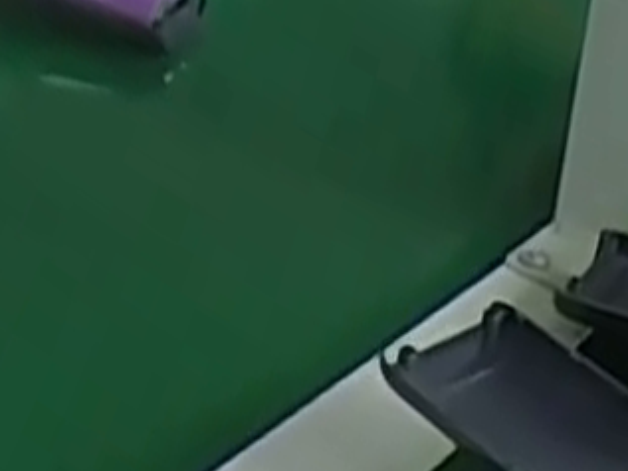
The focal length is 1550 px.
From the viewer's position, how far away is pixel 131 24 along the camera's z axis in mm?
604

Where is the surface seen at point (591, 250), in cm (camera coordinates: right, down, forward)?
(8.6, 0.5, 47.5)

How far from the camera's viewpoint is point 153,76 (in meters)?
0.63

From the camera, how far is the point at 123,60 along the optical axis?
2.049ft

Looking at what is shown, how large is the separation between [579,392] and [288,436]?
0.08 metres

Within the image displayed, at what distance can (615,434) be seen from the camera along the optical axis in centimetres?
36.2

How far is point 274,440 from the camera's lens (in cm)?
41.0

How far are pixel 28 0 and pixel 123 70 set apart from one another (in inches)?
1.83

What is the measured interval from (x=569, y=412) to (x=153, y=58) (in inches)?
11.52

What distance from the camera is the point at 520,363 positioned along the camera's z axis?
0.39 meters

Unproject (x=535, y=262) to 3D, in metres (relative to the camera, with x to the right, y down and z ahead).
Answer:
(0.070, 0.008, 0.484)

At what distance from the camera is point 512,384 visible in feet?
1.25

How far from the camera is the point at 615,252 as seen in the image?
0.46 meters

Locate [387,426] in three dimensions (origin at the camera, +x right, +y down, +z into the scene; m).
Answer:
(0.019, 0.050, 0.408)

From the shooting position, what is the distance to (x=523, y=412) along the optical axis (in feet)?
1.22
